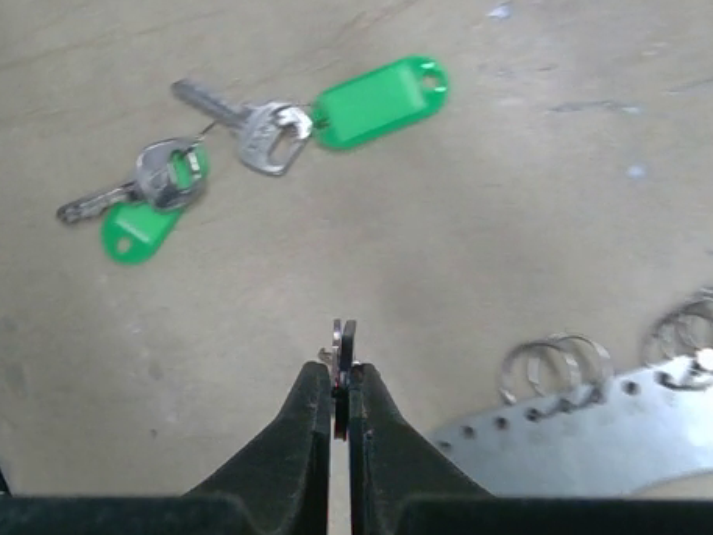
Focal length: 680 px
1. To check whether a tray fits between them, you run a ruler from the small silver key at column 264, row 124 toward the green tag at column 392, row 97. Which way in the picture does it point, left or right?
right
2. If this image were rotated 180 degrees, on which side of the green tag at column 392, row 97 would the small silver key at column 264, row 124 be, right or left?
right
